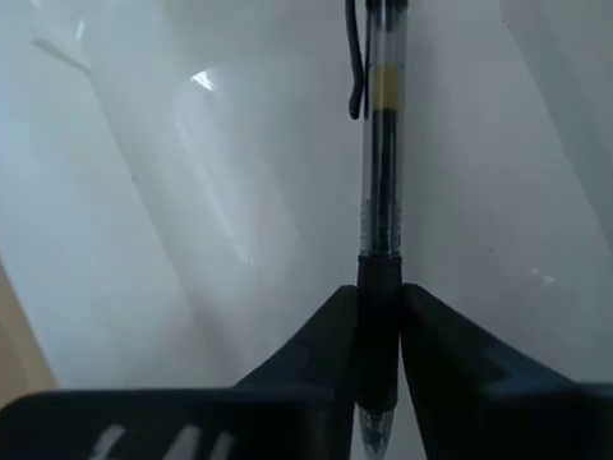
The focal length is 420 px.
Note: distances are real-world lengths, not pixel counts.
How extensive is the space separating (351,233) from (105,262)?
76 millimetres

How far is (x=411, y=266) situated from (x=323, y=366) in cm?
6.6

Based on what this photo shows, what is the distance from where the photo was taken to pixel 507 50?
119 mm

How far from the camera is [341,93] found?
12.5 centimetres

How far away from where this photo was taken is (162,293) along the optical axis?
0.13m

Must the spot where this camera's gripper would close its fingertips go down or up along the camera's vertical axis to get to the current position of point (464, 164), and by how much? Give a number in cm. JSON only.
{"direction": "up", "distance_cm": 3.8}

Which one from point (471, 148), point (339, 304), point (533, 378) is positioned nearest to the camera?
point (533, 378)

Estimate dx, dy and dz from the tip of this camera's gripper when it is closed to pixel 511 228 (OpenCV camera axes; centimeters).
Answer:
(4.1, -1.9, 1.0)

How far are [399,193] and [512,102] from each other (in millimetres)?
54

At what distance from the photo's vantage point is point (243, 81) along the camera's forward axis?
129 millimetres

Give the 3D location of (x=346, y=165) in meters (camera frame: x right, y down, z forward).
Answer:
(0.013, -0.020, 0.125)

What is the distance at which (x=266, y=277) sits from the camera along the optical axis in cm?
12.9

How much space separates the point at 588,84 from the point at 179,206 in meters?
0.13

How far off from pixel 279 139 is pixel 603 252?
103mm

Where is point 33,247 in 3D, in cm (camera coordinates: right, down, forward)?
(-8.3, 0.5, 13.4)

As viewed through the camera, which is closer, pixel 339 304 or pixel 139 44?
pixel 339 304

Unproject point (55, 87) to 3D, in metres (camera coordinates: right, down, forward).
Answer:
(-0.077, -0.044, 0.133)

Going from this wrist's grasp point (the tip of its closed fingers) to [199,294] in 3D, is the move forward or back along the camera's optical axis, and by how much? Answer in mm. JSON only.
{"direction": "forward", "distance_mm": 22}

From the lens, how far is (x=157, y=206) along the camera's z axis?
0.13m

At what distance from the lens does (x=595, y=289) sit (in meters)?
0.12

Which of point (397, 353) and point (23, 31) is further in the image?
point (23, 31)

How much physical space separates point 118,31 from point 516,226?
0.443 ft

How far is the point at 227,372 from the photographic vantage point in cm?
12.9

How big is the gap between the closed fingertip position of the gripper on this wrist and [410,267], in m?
0.02

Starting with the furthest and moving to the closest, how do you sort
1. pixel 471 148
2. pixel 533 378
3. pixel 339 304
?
pixel 471 148, pixel 339 304, pixel 533 378

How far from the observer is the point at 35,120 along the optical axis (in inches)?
5.27

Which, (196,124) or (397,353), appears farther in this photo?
(196,124)
